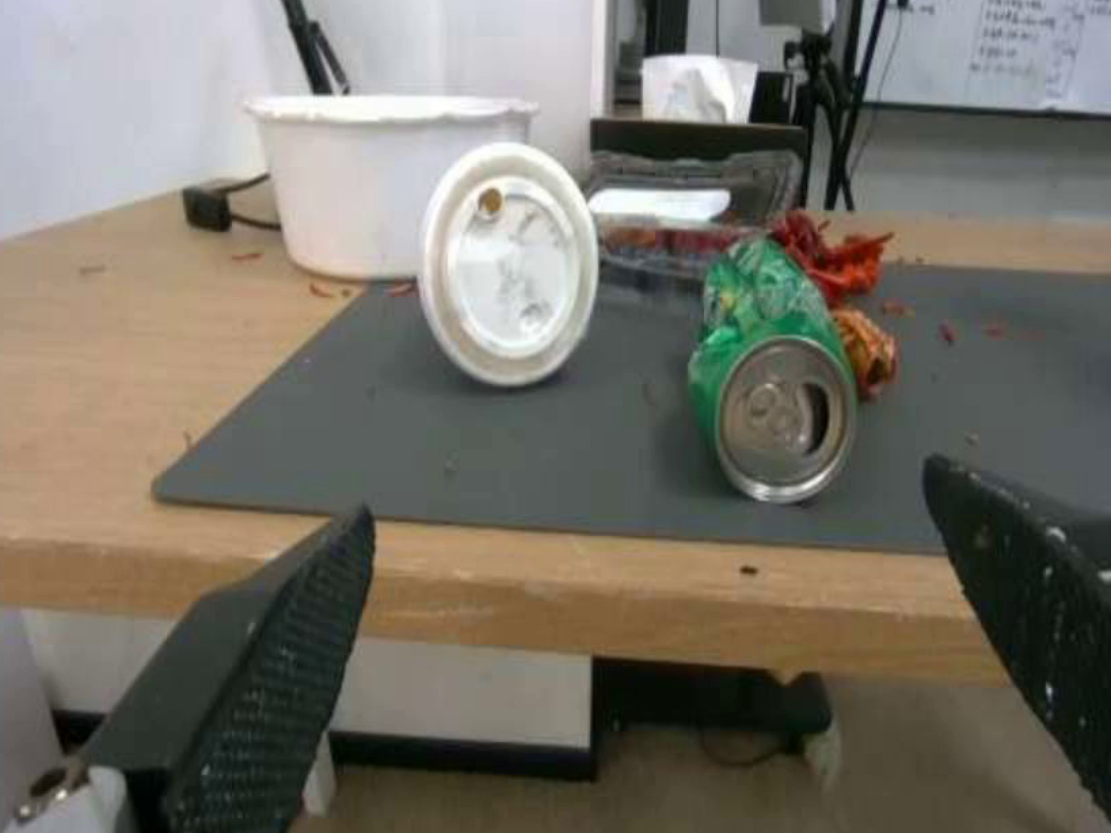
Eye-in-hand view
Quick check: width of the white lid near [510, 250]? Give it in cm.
8.7 cm

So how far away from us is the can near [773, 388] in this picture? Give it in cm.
25.0 cm

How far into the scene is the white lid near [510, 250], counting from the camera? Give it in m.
0.323 m

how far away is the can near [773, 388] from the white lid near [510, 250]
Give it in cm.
14.2 cm

